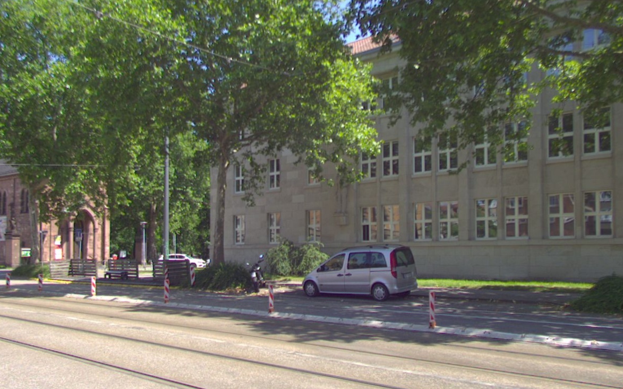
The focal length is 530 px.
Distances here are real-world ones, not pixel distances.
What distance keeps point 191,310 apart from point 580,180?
60.1 ft

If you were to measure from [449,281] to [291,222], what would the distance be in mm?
11879

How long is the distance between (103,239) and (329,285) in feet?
147

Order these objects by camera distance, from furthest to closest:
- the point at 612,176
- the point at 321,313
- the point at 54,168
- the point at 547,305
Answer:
the point at 54,168 > the point at 612,176 > the point at 547,305 > the point at 321,313

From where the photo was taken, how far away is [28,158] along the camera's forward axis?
3330 centimetres

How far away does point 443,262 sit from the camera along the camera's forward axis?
1068 inches

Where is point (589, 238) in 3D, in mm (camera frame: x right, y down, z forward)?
(11938, 1886, 23840)

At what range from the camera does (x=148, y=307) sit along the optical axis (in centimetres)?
1495

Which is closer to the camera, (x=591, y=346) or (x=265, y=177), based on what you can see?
(x=591, y=346)

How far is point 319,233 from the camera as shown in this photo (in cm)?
3200

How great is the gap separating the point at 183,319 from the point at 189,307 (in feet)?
11.6

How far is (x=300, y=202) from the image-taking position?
109ft

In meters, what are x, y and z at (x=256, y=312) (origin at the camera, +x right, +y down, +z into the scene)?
(-1.48, 3.04, 13.84)

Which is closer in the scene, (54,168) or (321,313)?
(321,313)

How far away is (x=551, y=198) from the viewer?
25051 millimetres

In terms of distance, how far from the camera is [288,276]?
29305mm

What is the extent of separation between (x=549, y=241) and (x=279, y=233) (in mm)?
15901

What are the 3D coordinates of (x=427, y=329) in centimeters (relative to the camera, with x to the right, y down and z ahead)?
(216, 247, 994)

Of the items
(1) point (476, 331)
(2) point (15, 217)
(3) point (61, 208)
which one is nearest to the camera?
(1) point (476, 331)

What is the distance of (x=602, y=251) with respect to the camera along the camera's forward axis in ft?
75.6

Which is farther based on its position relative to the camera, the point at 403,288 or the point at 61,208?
the point at 61,208

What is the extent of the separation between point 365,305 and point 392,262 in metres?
1.62

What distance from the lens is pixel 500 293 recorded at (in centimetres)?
1940
